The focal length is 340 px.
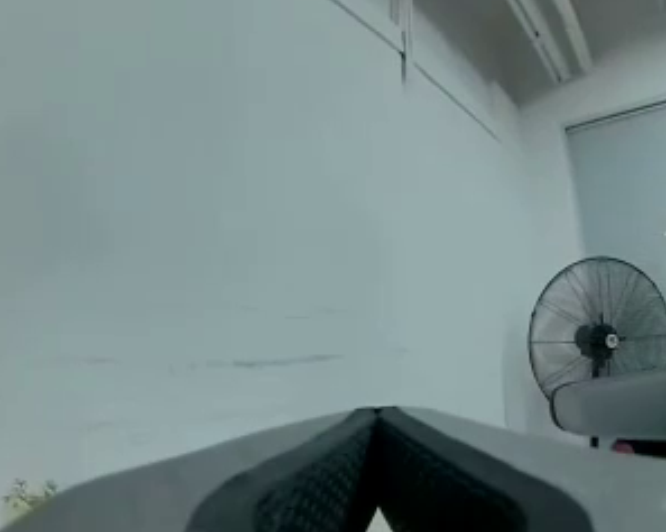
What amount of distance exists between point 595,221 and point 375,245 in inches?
63.05

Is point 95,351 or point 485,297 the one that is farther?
point 485,297

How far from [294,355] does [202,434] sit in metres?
0.251

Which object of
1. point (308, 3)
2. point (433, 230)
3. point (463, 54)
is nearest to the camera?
point (308, 3)

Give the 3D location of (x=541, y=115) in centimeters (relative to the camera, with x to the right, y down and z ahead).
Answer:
(142.1, -103.1, 193.1)

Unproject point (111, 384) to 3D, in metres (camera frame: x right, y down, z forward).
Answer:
(-0.370, 0.199, 0.507)

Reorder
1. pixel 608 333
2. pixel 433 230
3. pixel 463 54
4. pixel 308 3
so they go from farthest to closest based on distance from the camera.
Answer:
pixel 463 54
pixel 608 333
pixel 433 230
pixel 308 3

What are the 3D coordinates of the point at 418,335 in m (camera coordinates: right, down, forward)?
(0.268, 0.224, 1.044)

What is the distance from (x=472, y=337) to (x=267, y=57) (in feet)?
3.941

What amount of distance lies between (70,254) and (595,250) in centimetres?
227.5

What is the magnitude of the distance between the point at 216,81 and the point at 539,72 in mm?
2378

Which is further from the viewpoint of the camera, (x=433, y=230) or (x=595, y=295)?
(x=595, y=295)

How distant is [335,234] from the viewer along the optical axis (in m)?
0.863

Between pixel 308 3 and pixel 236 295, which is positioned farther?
pixel 308 3

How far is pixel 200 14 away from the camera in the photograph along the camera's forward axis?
0.652 meters

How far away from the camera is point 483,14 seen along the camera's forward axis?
6.410 ft

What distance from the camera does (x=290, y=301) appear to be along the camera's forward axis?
2.486 ft

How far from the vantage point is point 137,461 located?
20.16 inches

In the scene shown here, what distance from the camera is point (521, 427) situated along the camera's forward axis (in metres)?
1.550

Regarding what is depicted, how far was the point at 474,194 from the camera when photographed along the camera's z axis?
1420 millimetres

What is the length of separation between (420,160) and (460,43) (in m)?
1.047

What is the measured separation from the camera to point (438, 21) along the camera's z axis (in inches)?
57.66

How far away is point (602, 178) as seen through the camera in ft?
5.347
